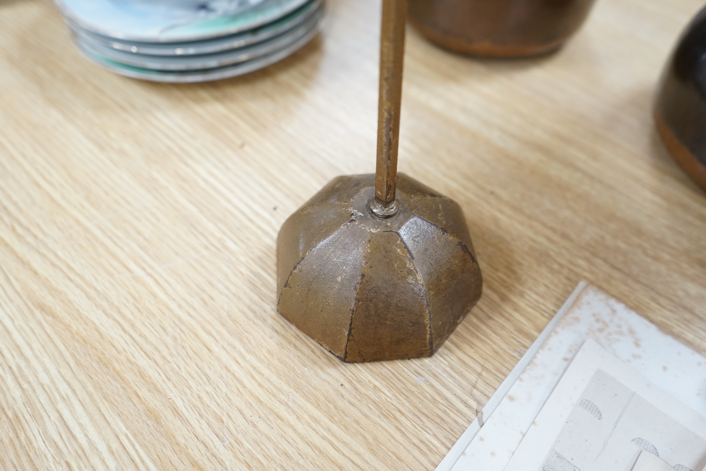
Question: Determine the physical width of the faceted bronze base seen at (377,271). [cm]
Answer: 9.4

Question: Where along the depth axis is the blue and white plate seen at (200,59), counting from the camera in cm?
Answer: 42.9

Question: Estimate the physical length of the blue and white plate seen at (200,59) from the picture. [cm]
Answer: 14.6

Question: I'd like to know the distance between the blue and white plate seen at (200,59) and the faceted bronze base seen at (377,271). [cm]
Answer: 19.9

